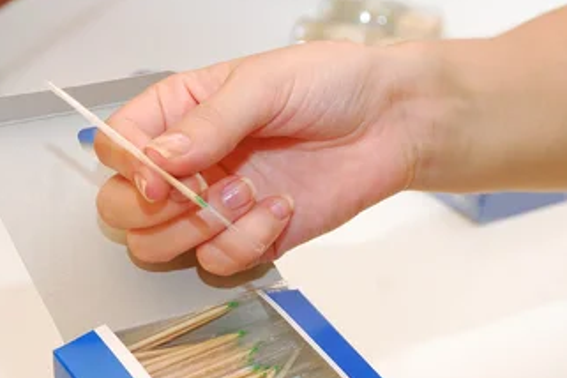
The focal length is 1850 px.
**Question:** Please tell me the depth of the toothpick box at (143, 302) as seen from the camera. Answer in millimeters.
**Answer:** about 508 millimetres

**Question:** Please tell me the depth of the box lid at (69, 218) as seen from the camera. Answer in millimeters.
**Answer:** about 517 millimetres

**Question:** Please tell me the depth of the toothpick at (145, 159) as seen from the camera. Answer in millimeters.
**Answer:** about 485 millimetres

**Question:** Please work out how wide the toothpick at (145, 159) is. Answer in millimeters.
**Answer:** about 2 millimetres

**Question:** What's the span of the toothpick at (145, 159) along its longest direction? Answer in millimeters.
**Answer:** about 73 millimetres

